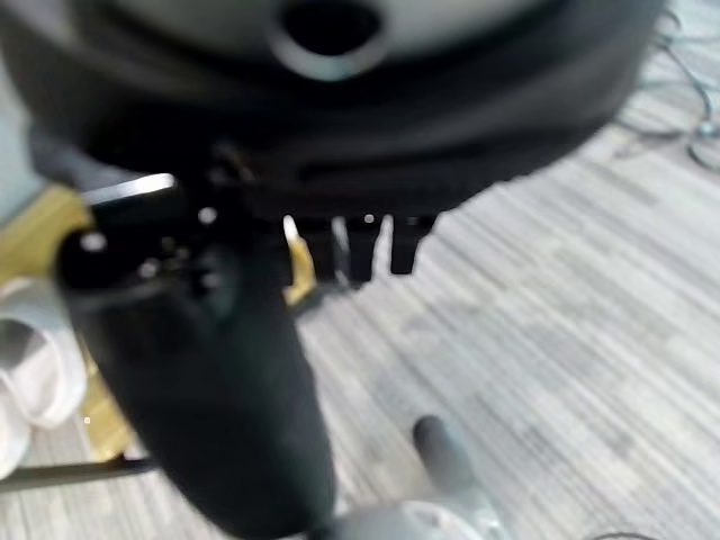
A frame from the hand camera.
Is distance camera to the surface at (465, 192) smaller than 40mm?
No.
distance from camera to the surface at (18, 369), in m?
Roughly 0.431m.
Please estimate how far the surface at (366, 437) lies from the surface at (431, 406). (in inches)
Roughly 4.7in.
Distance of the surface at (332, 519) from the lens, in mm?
Roughly 94mm.
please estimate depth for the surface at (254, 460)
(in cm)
Roughly 6.8cm.
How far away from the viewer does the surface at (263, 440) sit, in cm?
Roughly 6.7cm.
